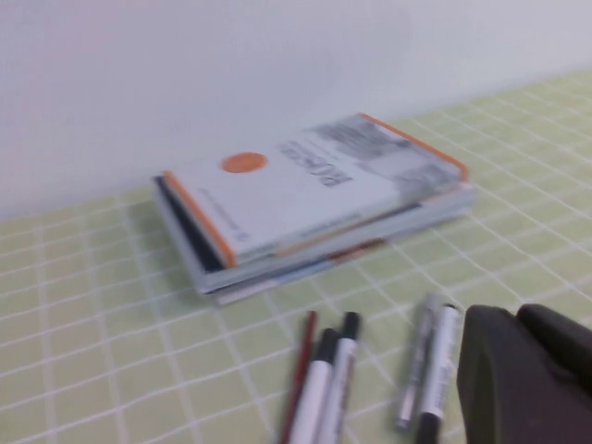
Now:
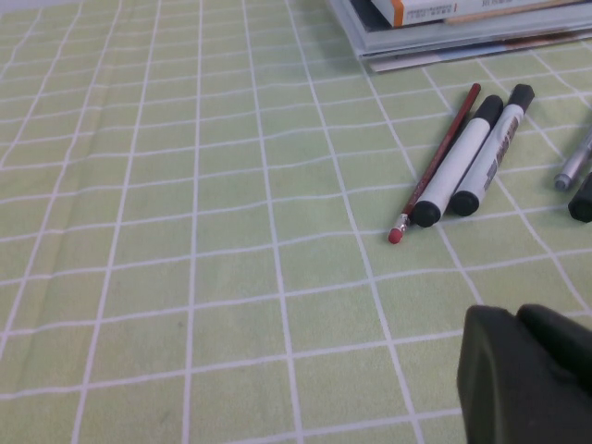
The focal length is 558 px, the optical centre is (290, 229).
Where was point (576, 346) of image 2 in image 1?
on the gripper
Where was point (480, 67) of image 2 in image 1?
[313, 287]
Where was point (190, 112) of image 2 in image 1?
[37, 385]
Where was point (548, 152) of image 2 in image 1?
[384, 384]
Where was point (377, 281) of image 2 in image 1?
out of view
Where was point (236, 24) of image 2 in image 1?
[78, 257]
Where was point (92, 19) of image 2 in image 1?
out of view
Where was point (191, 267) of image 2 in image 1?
out of view
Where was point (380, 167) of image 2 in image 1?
[239, 429]
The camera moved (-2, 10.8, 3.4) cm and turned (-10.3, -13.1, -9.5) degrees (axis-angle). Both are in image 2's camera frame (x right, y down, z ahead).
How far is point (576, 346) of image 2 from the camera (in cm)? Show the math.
In image 1: it moves with the camera, so can't triangulate
Estimated depth ~ 8.9 cm
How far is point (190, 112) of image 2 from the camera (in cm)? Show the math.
In image 1: (37, 385)
Lens distortion: small
With the camera's turn undone = (37, 385) rotated by (10.3, 13.1, 9.5) degrees = (171, 244)
Shift in y = 244 - 112 = 132 px
Pixels from centre = 244 - 229 = 15 px
Depth = (focal length * move down - pixels from centre * move ahead) / shift = (558 * 10.8 - 15 * 3.4) / 132 = (6026.4 - 51) / 132 = 5975.4 / 132 = 45.3 cm
